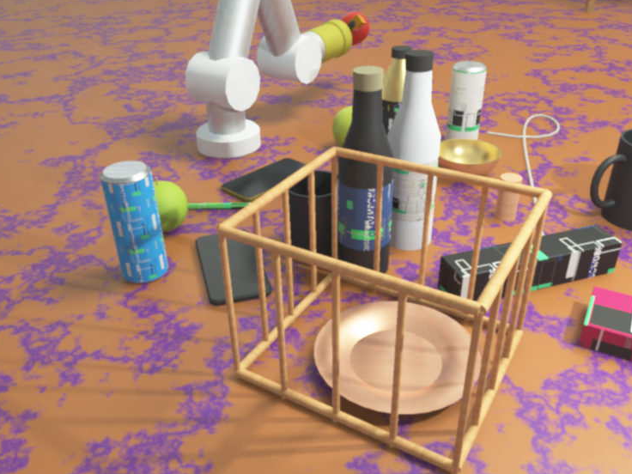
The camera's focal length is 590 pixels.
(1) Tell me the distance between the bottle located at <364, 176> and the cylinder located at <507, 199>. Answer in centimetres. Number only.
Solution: 25.5
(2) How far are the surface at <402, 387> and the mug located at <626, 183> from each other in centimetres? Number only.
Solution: 42.5
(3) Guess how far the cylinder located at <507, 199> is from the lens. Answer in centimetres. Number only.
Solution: 76.7
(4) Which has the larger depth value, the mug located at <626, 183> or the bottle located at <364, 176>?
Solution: mug
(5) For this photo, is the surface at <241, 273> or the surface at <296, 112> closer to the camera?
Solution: surface at <241, 273>
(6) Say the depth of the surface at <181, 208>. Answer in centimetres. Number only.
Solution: 75.5
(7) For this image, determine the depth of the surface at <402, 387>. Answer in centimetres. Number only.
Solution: 52.3
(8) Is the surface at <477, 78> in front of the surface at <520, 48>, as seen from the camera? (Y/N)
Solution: Y.
